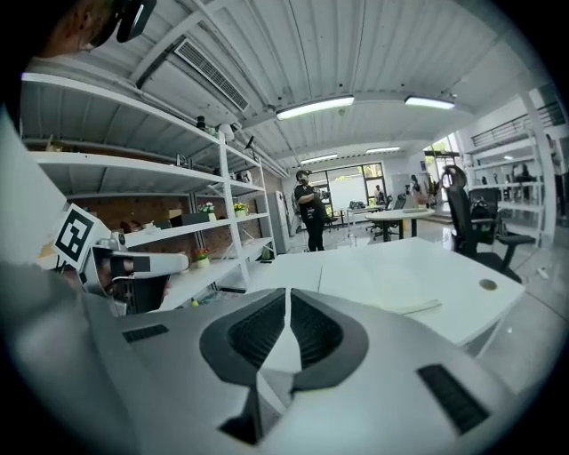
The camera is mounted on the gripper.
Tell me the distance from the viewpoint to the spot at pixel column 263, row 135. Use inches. It's 112.0 inches away.
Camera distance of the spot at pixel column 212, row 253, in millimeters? Around 1748 millimeters.
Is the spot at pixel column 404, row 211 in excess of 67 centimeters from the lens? yes
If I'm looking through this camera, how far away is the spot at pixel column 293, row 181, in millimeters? Its depth is about 5511 millimeters.
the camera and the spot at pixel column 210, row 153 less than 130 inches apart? yes
